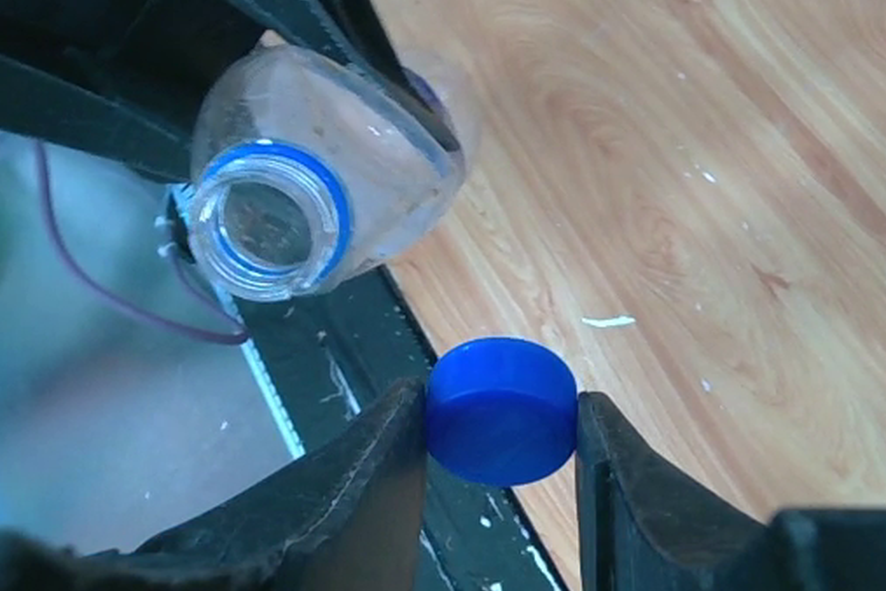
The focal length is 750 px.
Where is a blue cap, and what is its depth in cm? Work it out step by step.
Pixel: (504, 392)
Edge pixels: (502, 338), (502, 485)
Apparent span = 485 − 338 = 147 px
Physical span ≈ 2.8 cm
Distance from the camera = focal length × physical span / apparent span = 750 × 2.8 / 147 = 14.3 cm
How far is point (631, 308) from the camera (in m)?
0.461
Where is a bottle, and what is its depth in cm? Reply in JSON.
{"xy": [329, 179], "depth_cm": 14.7}
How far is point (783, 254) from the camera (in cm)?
43.0
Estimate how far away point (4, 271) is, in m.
0.713
